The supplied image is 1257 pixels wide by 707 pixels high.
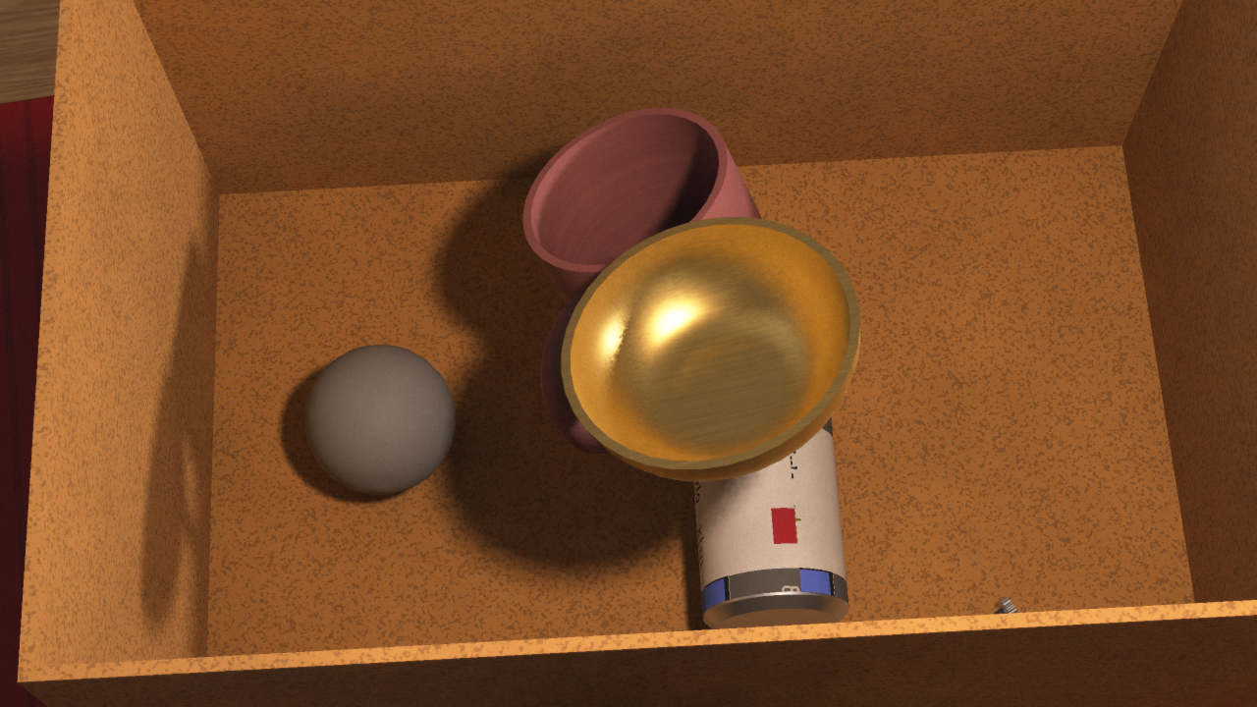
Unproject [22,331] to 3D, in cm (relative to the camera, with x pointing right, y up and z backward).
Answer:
(-24.4, 0.9, -83.8)

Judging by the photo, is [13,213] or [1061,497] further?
[13,213]

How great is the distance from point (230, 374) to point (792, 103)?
0.246 metres

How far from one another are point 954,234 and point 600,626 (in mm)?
216

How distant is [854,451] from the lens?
0.808 metres

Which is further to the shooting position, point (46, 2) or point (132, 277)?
point (46, 2)

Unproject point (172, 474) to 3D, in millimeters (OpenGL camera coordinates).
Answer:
(-162, -43, -740)

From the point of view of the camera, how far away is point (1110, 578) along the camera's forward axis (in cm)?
78.6

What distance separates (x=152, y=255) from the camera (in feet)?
2.389

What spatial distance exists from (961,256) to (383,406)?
0.802 ft

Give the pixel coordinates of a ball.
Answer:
(380, 419)

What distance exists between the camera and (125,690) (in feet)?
1.878

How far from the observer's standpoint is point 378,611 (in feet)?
2.583

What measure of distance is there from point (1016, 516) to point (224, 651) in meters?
0.305

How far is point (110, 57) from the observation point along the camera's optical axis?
0.683 meters

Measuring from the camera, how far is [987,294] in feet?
2.730

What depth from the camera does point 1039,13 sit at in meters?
0.757

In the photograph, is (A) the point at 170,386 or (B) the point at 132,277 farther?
(A) the point at 170,386
